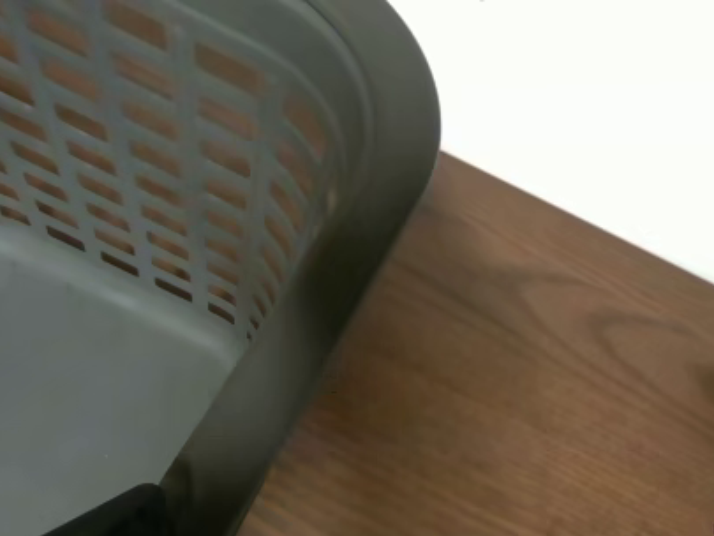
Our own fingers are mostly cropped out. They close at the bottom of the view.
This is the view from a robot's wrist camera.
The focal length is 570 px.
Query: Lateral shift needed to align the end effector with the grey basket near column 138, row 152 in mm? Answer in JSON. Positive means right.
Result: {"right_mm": -136}
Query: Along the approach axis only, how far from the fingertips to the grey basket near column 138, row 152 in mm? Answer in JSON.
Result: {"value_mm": 194}
